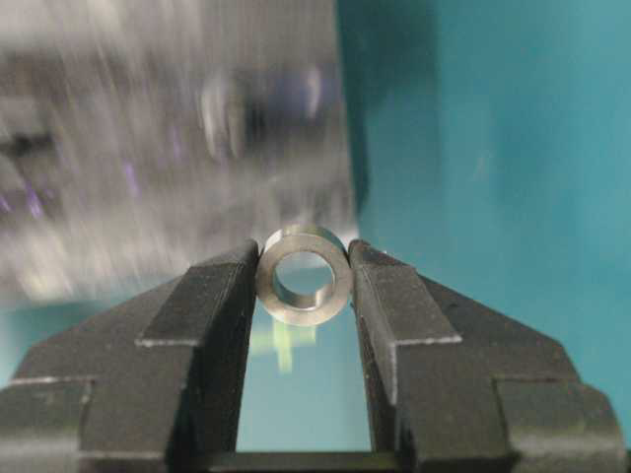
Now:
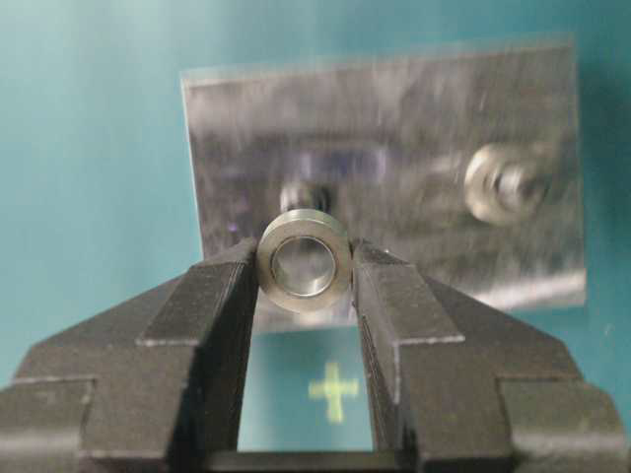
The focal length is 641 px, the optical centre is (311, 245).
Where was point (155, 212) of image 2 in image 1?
out of view
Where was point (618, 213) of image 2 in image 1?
[403, 151]
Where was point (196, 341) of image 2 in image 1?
on the gripper
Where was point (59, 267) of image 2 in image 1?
out of view
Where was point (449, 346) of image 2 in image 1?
on the gripper
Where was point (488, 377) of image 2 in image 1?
on the gripper
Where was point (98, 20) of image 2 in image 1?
out of view
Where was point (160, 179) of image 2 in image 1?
out of view
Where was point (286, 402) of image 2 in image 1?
hidden
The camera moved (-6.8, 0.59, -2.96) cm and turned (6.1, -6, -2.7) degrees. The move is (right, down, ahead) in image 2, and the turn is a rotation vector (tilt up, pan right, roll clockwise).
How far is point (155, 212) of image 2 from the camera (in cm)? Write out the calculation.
Same point in image 1: out of view, so can't triangulate
Depth ≈ 27.6 cm
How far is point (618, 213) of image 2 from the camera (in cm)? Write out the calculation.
Same point in image 1: (403, 151)
Lens distortion: small
Without the rotation = (403, 151) rotated by (-6.1, 6, 2.7) degrees = (474, 225)
Disparity in x = 474 − 618 = -144 px
Pixels from centre = 474 − 311 = 163 px
Depth = (focal length × move right − pixels from centre × move ahead) ÷ disparity = (641 × (-6.8) − 163 × (-2.96)) ÷ (-144) = (-4358.8 − (-482.48)) ÷ (-144) = -3876.32 ÷ (-144) = 26.9 cm
